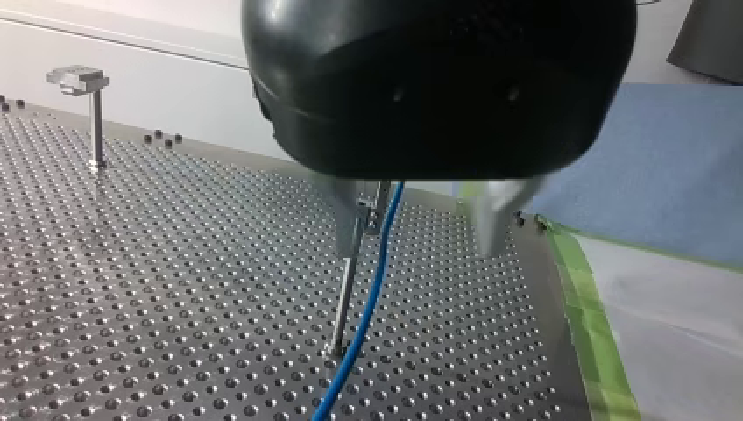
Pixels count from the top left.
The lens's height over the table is 26.3 centimeters.
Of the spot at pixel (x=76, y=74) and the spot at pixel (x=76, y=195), the spot at pixel (x=76, y=74) is higher.
